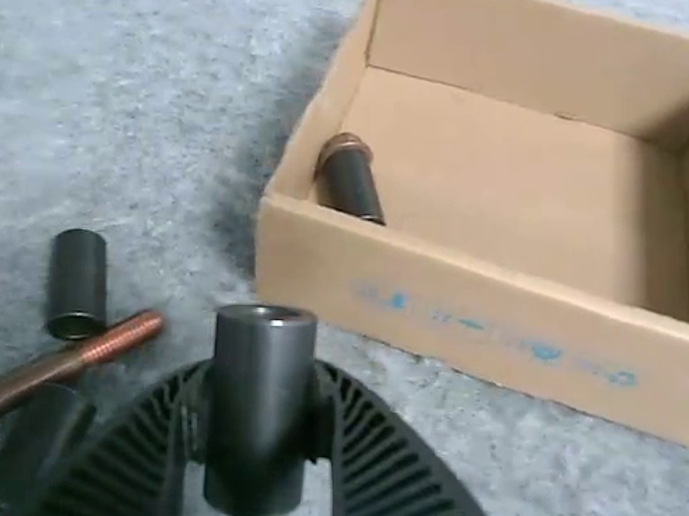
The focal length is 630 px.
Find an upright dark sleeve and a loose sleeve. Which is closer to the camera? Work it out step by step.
Upright dark sleeve: pixel (260, 396), depth ≈ 11.3 cm
Loose sleeve: pixel (76, 285), depth ≈ 19.2 cm
Comparison: 11.3 < 19.2
Closer to the camera: upright dark sleeve
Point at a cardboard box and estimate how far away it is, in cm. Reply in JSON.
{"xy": [474, 325], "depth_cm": 17.9}
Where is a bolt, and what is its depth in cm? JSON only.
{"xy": [32, 379], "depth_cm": 18.0}
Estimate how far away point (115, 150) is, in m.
0.245
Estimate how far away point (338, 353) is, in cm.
20.0
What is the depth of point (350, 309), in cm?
19.6
